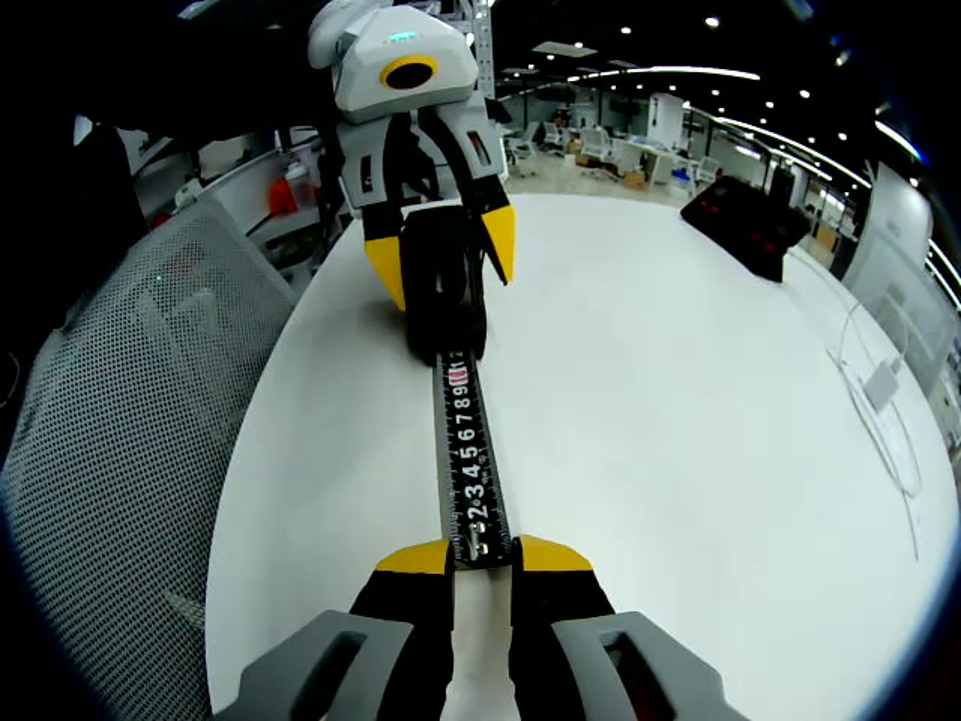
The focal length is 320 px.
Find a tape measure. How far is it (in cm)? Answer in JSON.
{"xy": [475, 518], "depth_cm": 12.1}
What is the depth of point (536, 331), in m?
0.208
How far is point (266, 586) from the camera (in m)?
0.102
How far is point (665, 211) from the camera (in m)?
0.423
